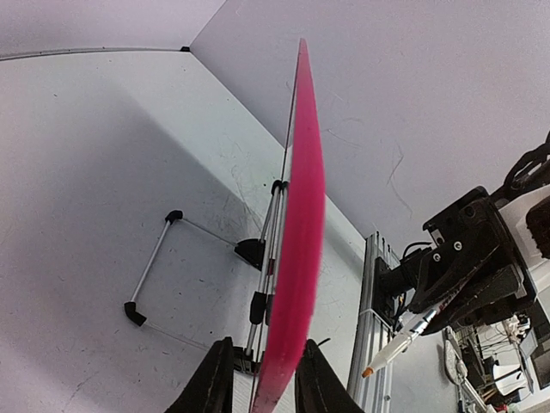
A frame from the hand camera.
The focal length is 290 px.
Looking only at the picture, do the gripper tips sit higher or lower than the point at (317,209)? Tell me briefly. In the picture, the gripper tips appear lower than the point at (317,209).
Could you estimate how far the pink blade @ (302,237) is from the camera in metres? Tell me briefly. It's roughly 0.046 m from the lens.
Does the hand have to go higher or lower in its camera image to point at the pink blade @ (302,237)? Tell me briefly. Up, as the camera sees it.
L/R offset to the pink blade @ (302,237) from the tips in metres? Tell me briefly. It comes to 0.005 m to the right.
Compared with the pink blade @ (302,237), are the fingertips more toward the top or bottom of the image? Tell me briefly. The fingertips are closer to the bottom edge than the pink blade @ (302,237).
